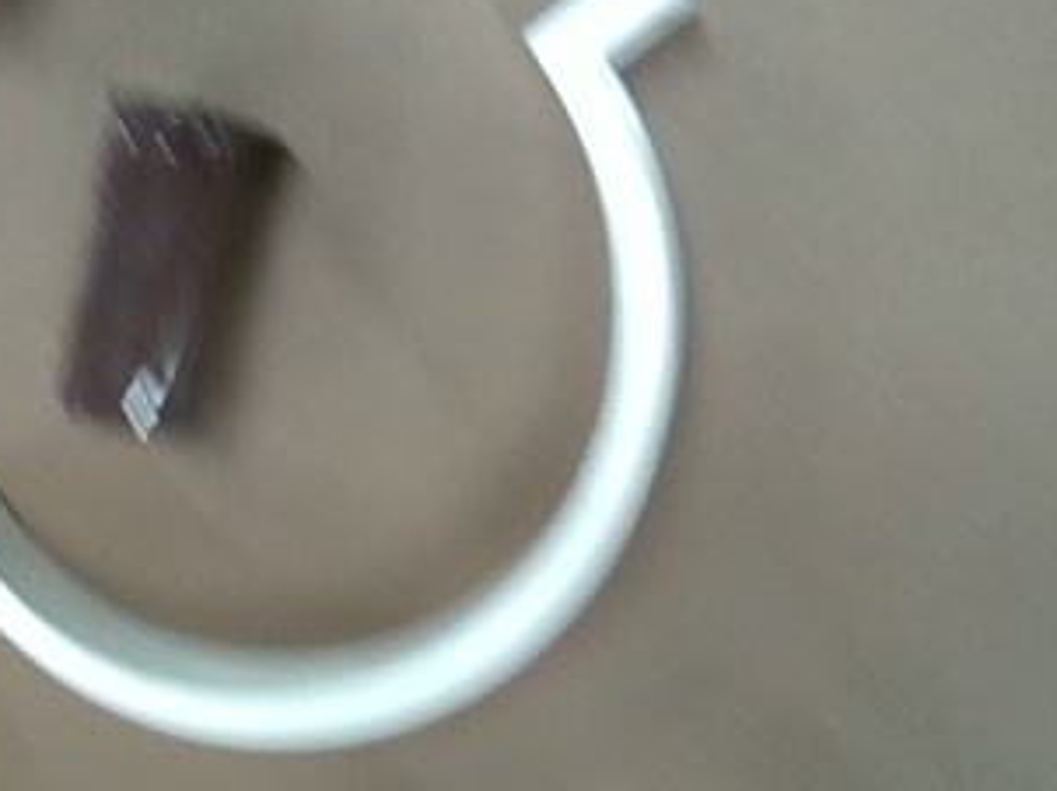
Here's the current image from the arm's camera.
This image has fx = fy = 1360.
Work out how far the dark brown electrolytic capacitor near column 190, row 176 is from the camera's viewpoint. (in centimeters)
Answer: 25.6 centimeters
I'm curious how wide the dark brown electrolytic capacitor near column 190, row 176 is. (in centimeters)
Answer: 2.8 centimeters
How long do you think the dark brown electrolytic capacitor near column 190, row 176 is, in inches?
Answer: 2.5 inches
